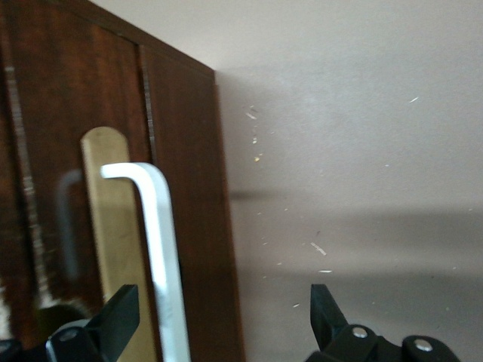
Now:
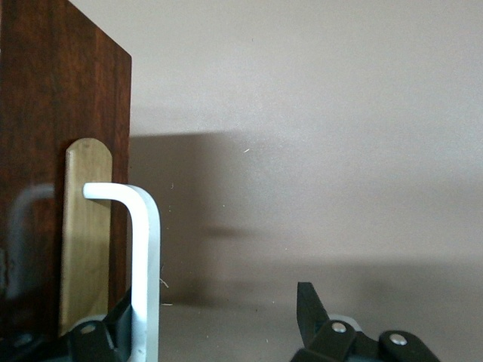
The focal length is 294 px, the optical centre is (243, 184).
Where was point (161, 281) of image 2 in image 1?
[321, 250]
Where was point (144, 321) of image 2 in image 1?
moved
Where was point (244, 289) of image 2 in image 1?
[423, 257]
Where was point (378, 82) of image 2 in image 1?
out of view
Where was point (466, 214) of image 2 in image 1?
out of view
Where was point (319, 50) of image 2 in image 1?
out of view
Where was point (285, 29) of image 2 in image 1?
out of view
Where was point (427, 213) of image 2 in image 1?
out of view
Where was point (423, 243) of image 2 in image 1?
out of view
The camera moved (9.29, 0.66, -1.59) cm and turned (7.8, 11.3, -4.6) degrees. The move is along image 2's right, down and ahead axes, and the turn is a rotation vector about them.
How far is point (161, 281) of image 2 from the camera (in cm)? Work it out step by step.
Same point in image 1: (321, 250)
Lens distortion: small
With the camera's turn undone = (321, 250) rotated by (-7.8, -11.3, 4.6) degrees = (256, 295)
Disparity in x = 256 − 161 = 95 px
Pixels from centre = 256 − 243 = 13 px
Depth = (focal length × move right − pixels from centre × move ahead) ÷ disparity = (294 × 9.29 − 13 × (-1.59)) ÷ 95 = (2731.26 − (-20.67)) ÷ 95 = 2751.93 ÷ 95 = 29.0 cm
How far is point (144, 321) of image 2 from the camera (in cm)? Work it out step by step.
Same point in image 1: it moved, so can't triangulate
Depth by eye ≈ 12.2 cm
